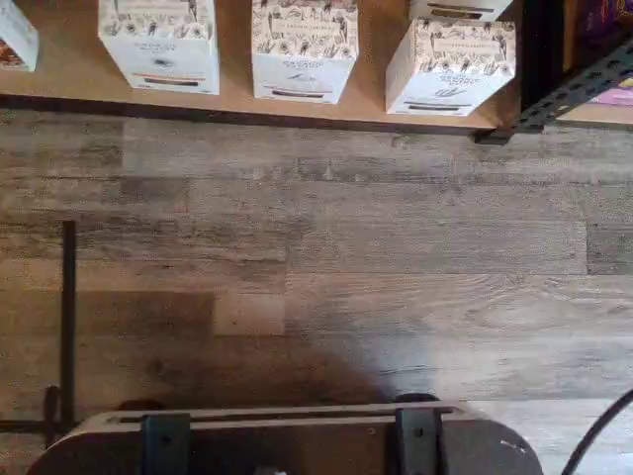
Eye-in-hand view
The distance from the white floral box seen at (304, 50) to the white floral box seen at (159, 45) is 16.4 centimeters.
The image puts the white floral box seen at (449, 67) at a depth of 68.9 centimeters.
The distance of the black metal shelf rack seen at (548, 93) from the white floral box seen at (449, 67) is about 16.1 centimeters.
